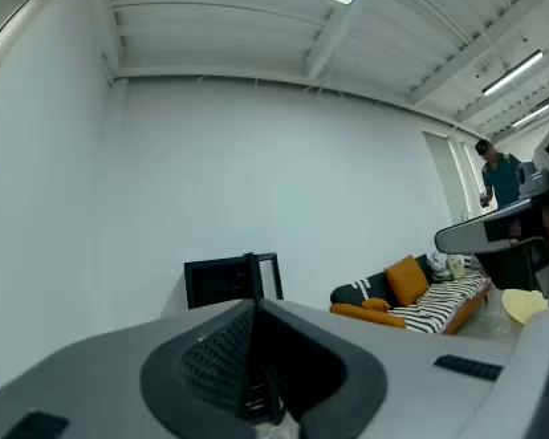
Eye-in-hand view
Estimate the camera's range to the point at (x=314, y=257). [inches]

68.0 in

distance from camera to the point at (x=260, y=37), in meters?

1.465 m

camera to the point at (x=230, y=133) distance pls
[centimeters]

168.2 cm

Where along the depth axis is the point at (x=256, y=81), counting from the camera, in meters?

1.874 m

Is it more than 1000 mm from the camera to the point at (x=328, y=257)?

yes

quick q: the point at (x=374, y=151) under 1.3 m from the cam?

no

